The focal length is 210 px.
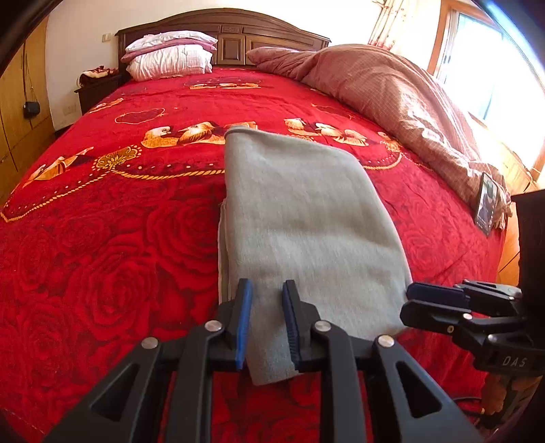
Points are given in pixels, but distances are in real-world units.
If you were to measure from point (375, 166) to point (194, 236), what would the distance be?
31.4 centimetres

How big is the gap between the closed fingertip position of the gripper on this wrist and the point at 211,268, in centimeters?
4.2

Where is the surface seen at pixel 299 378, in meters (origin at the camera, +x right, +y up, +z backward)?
(0.024, -0.094, -0.110)

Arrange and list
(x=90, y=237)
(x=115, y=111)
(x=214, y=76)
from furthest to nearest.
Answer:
(x=214, y=76) → (x=115, y=111) → (x=90, y=237)

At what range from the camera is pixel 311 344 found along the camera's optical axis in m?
0.07

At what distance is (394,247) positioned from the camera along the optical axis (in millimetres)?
148

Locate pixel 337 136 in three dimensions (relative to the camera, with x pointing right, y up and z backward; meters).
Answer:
(0.152, 0.198, -0.376)

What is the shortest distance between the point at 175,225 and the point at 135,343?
10.1 centimetres

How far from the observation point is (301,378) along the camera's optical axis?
11.1 cm

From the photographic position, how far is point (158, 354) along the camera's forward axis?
63 millimetres

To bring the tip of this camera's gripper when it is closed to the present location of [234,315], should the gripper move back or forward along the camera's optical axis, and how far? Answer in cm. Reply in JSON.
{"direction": "back", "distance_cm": 4.3}

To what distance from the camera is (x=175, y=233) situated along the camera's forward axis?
0.16 meters

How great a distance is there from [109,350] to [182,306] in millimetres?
64

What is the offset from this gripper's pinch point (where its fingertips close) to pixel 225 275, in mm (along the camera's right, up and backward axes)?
(-25, 5, -9)

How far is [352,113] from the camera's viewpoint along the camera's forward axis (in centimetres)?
61.4

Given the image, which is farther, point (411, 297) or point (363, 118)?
point (363, 118)

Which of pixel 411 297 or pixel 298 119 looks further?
pixel 298 119

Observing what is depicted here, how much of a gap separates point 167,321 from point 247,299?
0.06 metres

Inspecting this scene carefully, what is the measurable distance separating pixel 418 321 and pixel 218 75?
4.489 feet

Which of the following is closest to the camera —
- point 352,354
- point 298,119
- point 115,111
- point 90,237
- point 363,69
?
point 352,354

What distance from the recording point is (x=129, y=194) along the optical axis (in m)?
0.19

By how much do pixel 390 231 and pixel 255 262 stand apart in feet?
0.38

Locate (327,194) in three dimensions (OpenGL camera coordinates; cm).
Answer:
(5.2, 3.1, -16.0)

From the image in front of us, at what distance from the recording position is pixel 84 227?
0.15 meters

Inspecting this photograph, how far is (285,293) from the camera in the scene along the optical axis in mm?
108

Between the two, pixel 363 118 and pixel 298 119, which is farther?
pixel 363 118

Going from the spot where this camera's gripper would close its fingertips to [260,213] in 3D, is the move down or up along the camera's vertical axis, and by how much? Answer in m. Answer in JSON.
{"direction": "up", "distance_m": 0.048}
